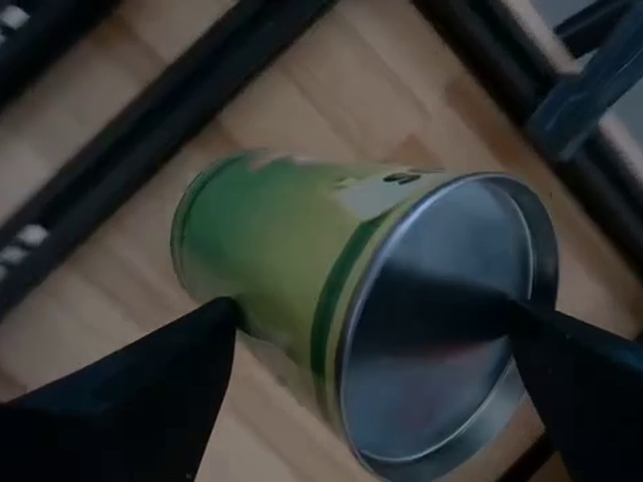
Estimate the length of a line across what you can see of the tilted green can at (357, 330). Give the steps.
Real size: about 5.9 cm
Opposite edges: (347, 444), (373, 166)
Size in the image = sqrt((373 - 347)^2 + (444 - 166)^2) = 279 px
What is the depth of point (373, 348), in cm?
9.1
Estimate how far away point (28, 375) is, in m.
0.175
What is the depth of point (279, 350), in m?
0.094
